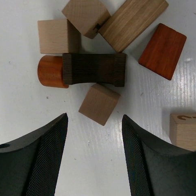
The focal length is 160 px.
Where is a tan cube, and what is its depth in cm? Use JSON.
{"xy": [99, 103], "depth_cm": 15.5}
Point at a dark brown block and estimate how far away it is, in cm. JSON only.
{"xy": [94, 69], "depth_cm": 16.5}
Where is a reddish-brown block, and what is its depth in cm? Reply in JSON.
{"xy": [162, 51], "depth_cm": 13.5}
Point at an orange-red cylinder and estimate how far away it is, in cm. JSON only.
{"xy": [50, 72], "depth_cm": 16.8}
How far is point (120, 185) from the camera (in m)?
0.206
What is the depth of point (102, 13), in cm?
13.5
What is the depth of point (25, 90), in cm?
20.2
